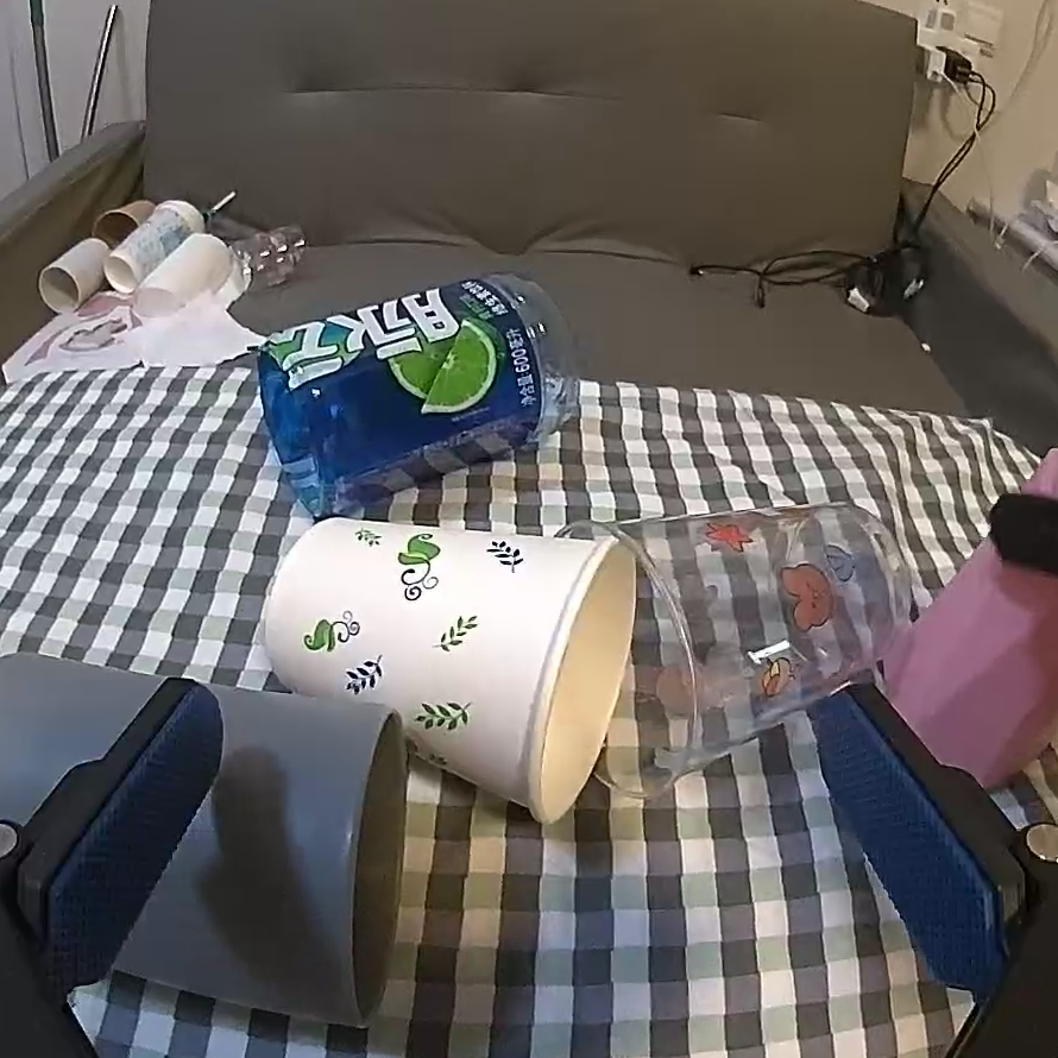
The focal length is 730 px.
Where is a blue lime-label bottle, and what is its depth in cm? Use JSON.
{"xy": [377, 398], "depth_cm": 24.1}
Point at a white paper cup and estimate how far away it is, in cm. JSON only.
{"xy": [496, 640], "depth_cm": 15.1}
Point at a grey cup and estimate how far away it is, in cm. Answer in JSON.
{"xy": [271, 907], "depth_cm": 10.2}
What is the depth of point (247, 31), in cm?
86.8
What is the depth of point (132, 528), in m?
0.256
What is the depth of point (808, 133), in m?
0.914
